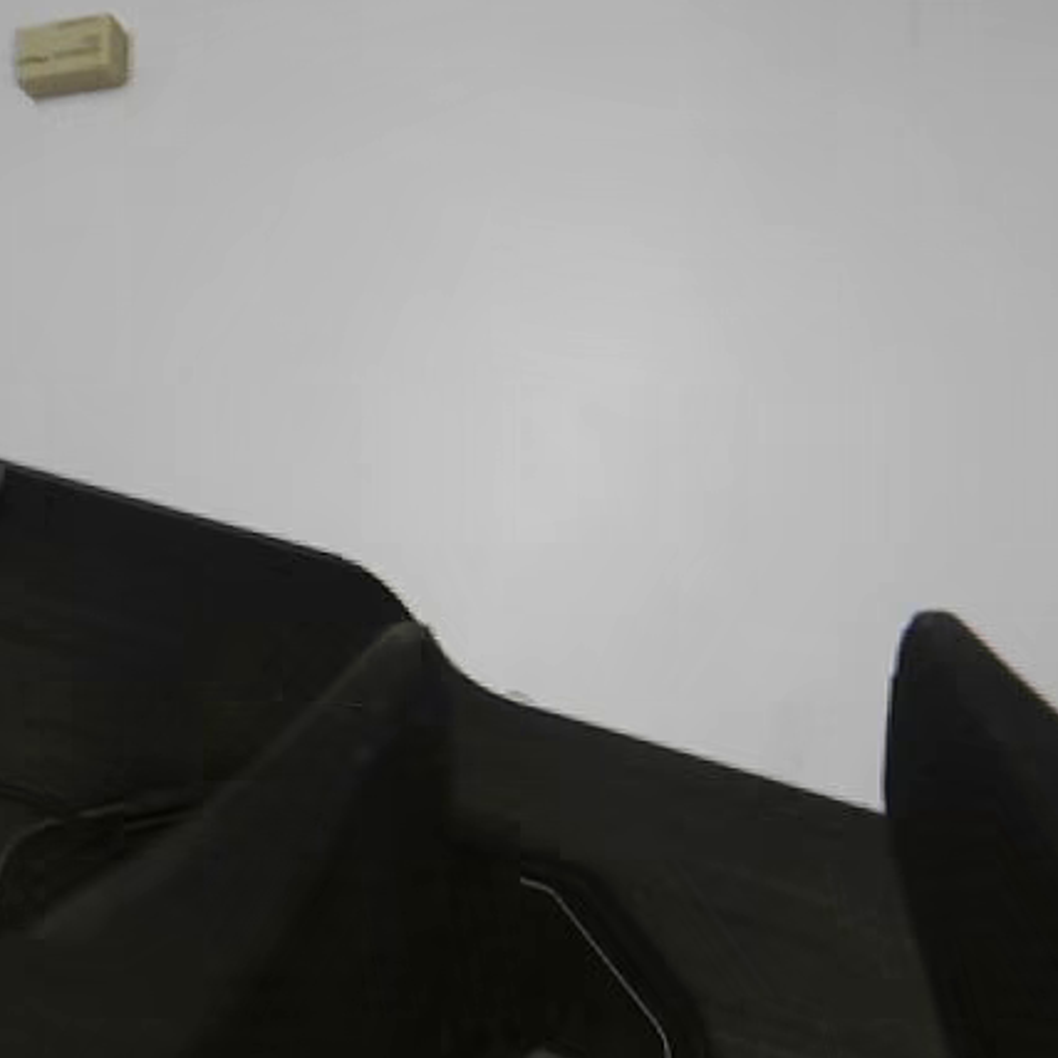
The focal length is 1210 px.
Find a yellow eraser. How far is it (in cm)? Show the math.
Position in the image: (70, 55)
Opposite edges: (15, 65), (127, 48)
Size in the image = √((127 - 15)² + (65 - 48)²) = 113 px
Real size ≈ 3.5 cm
Distance from the camera = focal length × real size / size in the image = 1210 × 3.5 / 113 = 37.5 cm
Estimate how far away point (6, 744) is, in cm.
100.7
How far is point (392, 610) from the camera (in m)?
1.016
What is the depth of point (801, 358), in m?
0.346
